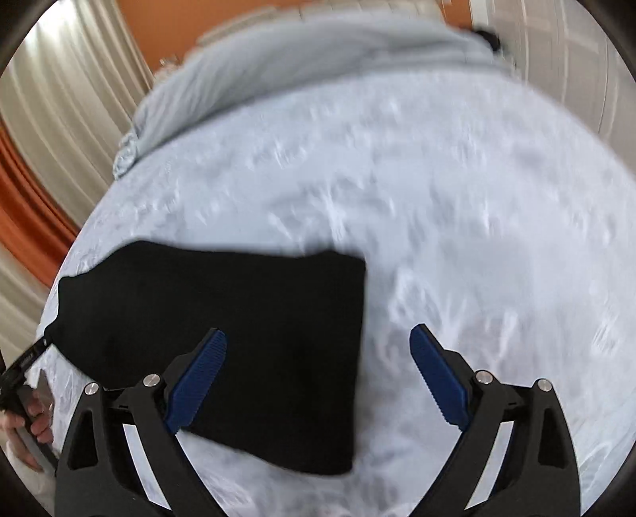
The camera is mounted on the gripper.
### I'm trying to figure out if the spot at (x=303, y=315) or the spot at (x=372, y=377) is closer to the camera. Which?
the spot at (x=372, y=377)

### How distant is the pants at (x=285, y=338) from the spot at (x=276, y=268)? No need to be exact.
69 mm

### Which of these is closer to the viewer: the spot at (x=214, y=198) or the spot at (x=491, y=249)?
the spot at (x=491, y=249)

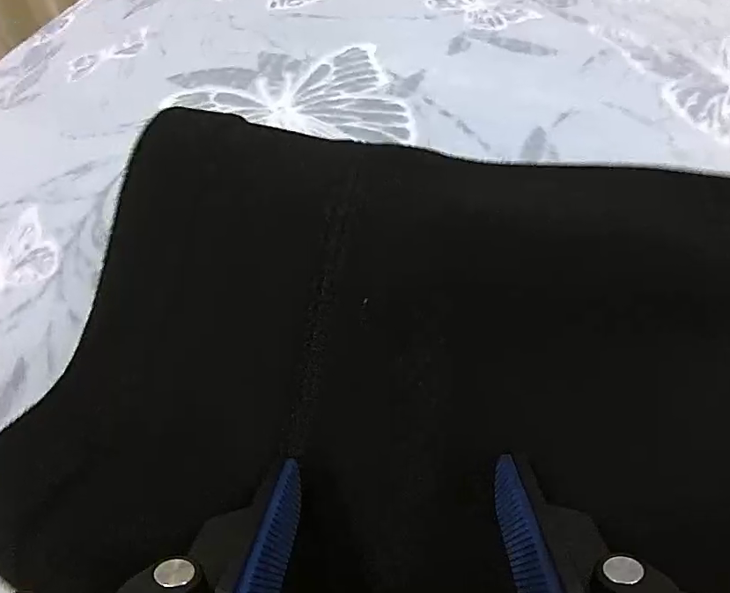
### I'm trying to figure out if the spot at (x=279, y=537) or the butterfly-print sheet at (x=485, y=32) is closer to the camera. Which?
the spot at (x=279, y=537)

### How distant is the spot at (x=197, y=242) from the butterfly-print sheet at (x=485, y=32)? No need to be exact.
222 mm

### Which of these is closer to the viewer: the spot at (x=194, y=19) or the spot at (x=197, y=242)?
the spot at (x=197, y=242)

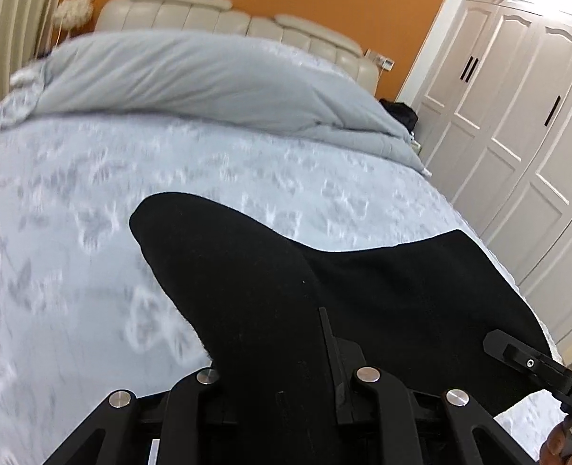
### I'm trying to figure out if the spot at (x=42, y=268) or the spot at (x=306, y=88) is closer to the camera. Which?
the spot at (x=42, y=268)

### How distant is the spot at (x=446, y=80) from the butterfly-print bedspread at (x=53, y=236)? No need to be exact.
2415 mm

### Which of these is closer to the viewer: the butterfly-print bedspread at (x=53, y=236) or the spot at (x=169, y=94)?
the butterfly-print bedspread at (x=53, y=236)

